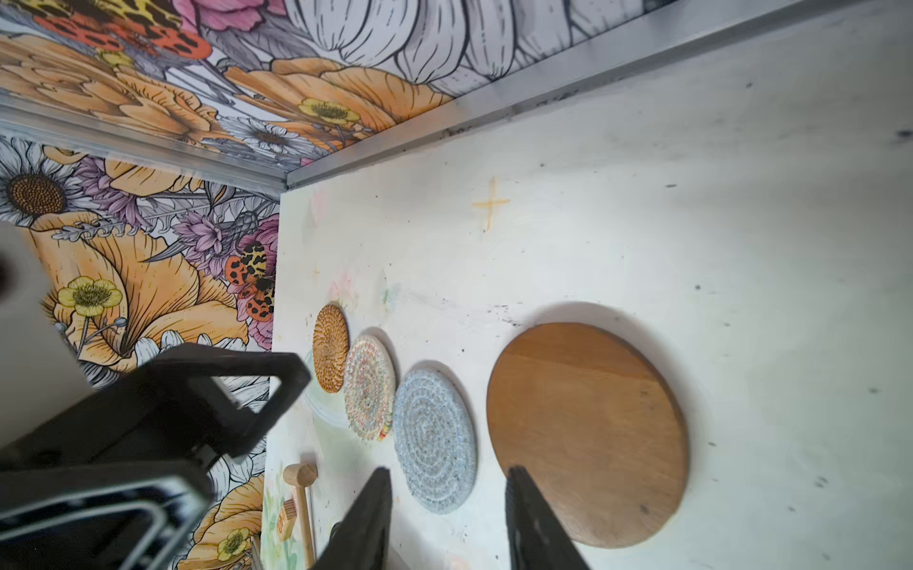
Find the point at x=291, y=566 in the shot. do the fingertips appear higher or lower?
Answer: The fingertips are higher in the shot.
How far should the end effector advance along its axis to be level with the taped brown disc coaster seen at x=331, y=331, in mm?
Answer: 293 mm ahead.
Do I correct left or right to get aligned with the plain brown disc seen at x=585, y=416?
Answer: It's right for the plain brown disc seen at x=585, y=416.
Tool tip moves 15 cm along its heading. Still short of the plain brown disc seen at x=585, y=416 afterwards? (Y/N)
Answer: N
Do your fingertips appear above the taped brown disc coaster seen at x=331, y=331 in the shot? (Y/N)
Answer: N.
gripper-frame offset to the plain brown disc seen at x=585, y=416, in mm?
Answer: Using the gripper's own axes, the move from the fingertips to the plain brown disc seen at x=585, y=416 is 75 mm to the right, 41 mm down and 64 mm forward.
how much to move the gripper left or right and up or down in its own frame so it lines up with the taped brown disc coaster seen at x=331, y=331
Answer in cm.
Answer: In the gripper frame, pointing the fingers straight at the taped brown disc coaster seen at x=331, y=331 calls for a shift of 14.6 cm to the left and 13.1 cm down.
